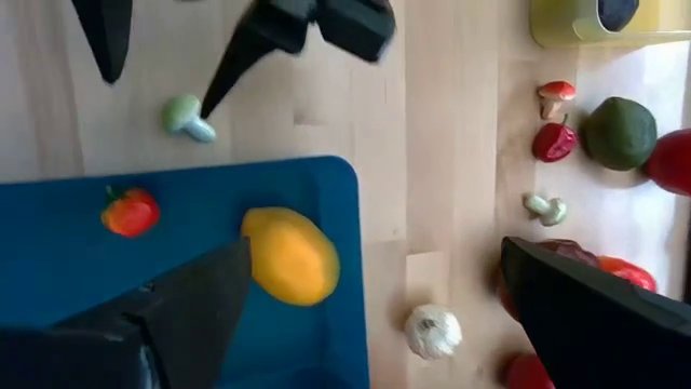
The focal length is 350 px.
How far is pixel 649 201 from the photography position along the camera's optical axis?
0.397 meters

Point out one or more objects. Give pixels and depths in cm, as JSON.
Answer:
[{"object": "yellow fruit", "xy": [288, 256], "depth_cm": 22.6}, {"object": "toy", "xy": [186, 117], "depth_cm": 22.8}, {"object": "small red tomato", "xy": [129, 211], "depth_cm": 22.0}]

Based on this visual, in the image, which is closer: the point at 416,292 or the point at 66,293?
the point at 66,293

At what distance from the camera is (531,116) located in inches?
13.20

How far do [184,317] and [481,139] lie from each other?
305mm

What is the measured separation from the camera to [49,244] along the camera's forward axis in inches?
9.14

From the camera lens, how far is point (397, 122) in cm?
29.5

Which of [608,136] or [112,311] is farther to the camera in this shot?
[608,136]

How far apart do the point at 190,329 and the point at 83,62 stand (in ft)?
0.773

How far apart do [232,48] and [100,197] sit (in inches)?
6.01

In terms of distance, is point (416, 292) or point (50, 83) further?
point (416, 292)

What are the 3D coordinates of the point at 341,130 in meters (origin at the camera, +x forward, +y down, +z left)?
(0.282, -0.052, 0.003)

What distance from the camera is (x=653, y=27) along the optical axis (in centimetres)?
36.5

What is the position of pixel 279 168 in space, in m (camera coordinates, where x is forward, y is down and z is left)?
(0.270, -0.021, 0.051)

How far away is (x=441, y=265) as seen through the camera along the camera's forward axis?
12.72 inches

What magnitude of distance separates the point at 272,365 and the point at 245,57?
0.789 ft

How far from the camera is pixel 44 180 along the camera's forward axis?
22.7 centimetres

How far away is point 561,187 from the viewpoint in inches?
14.05
